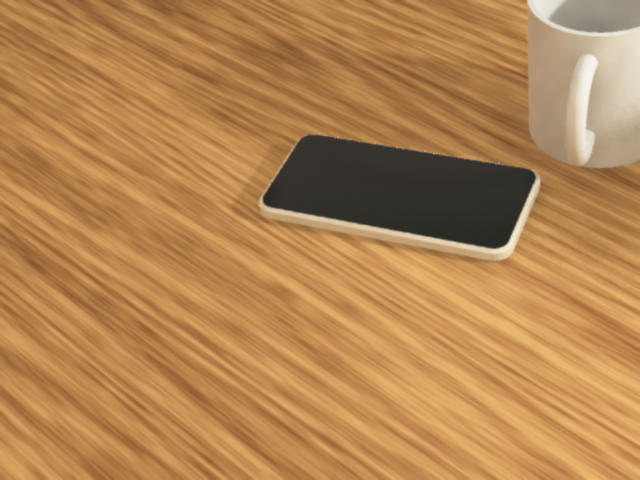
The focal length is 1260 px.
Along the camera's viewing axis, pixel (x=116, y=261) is 68 centimetres out.
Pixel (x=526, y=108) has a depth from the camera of 73 centimetres.
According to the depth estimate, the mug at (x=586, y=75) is 63 centimetres from the camera.
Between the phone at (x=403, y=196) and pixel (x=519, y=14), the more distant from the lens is pixel (x=519, y=14).
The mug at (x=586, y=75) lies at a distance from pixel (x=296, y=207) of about 17 centimetres.
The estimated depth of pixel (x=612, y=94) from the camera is 65 centimetres.
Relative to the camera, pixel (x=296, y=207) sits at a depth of 68 centimetres.
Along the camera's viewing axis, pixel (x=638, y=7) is 69 centimetres out.
